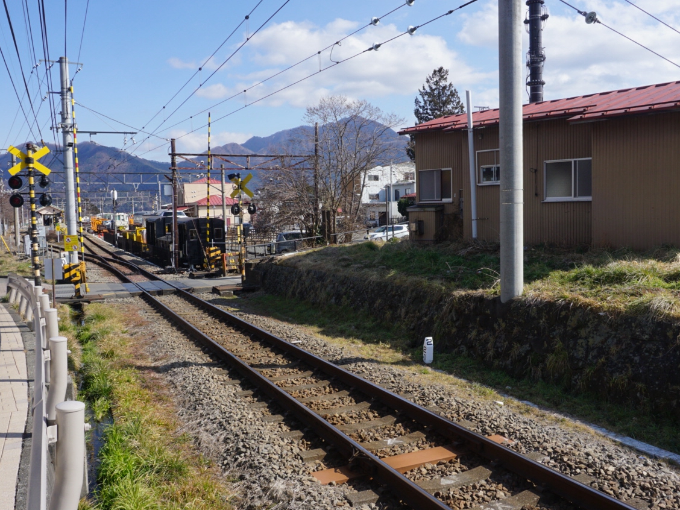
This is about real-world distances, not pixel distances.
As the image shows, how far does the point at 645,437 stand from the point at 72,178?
22.7m

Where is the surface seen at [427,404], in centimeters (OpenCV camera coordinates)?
(109, 186, 750)

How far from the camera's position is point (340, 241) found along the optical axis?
28073mm

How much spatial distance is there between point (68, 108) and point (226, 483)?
78.4ft

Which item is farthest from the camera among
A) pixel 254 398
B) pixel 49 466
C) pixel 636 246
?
pixel 636 246

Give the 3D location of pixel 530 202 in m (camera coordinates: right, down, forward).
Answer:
(4.60, -1.28, 14.40)

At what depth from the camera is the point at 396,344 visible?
11.6 m

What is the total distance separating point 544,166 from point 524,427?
9.12 m

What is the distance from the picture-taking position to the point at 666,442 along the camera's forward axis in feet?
20.6

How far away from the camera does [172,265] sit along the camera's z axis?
99.7 ft

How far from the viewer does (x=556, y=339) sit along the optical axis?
865 cm

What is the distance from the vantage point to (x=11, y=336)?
11.9m

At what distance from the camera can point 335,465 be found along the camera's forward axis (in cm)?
592

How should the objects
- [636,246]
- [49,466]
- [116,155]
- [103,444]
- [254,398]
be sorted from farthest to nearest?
[116,155] > [636,246] > [254,398] > [103,444] > [49,466]

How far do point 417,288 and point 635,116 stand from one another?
555 centimetres

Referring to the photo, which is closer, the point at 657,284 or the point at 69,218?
the point at 657,284

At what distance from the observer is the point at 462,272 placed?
1254cm

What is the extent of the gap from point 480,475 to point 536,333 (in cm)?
407

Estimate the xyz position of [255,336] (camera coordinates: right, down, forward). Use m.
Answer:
(-1.75, 1.68, 12.64)

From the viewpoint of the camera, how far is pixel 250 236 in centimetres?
3807

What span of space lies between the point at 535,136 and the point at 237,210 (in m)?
15.2

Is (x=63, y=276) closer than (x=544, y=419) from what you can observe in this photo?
No

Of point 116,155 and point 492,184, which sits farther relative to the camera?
point 116,155
